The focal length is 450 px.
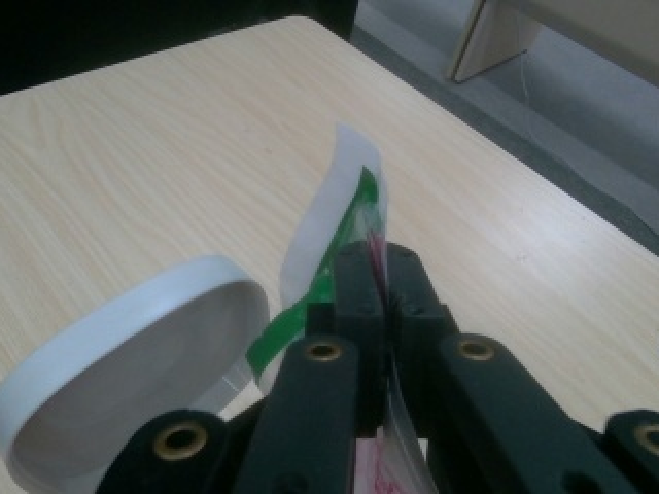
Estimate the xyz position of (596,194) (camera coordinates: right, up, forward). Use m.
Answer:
(0.838, 0.165, 1.401)

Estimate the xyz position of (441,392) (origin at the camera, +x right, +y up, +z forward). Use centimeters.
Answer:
(1.7, -2.1, 6.6)

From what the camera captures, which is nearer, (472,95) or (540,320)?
(540,320)

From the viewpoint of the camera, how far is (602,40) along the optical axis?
4.286ft

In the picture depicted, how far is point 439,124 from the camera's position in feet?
1.539

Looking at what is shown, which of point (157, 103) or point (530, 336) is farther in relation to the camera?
point (157, 103)

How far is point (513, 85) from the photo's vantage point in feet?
5.564

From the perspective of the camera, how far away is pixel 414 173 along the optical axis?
1.365ft

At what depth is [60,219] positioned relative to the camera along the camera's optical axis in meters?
0.325

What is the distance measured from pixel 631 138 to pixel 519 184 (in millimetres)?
1535

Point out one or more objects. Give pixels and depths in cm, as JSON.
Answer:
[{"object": "white round lid", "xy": [134, 371], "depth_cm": 12.0}]

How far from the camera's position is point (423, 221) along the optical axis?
38.2cm

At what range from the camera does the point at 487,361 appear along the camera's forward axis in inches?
2.61

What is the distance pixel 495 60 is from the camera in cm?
168.7

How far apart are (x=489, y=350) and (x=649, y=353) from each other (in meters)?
0.350

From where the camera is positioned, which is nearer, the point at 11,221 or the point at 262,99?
the point at 11,221

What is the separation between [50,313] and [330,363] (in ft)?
0.918

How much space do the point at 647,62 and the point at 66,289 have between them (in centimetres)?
154.9
